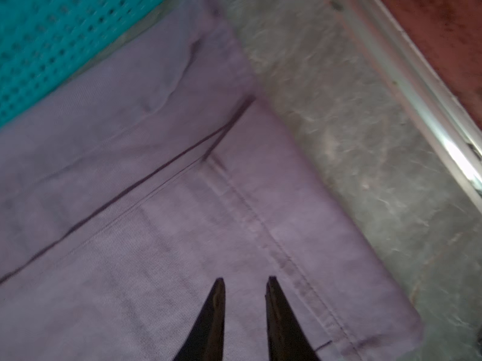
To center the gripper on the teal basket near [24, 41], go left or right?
left
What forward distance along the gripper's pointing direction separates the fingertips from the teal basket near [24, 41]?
11 centimeters
